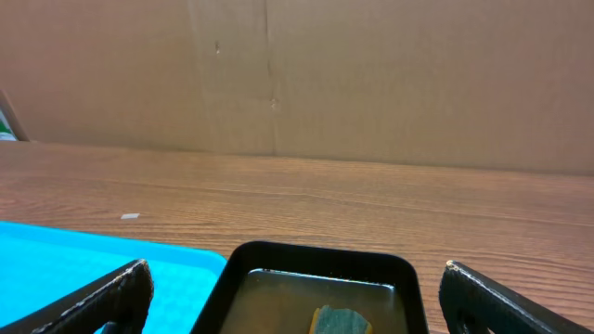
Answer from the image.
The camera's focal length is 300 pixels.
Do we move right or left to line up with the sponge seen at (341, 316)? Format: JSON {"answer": "right"}
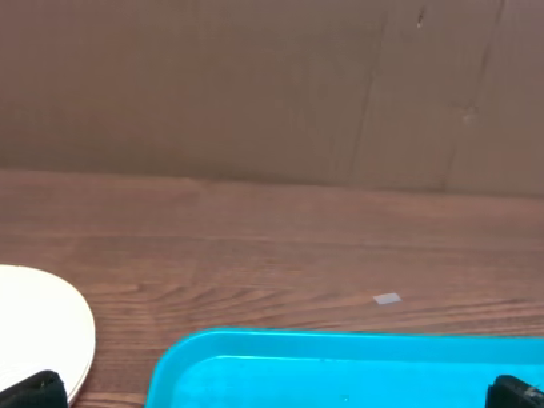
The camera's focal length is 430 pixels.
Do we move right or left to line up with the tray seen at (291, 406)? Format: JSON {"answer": "right"}
